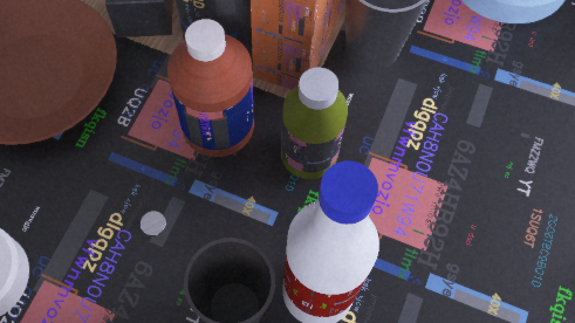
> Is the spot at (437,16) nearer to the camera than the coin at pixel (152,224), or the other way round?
coin at pixel (152,224)
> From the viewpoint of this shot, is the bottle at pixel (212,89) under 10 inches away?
No
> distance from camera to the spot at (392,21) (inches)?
22.0
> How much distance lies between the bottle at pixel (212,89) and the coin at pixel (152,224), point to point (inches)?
5.7
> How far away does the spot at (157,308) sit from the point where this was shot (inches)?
21.2
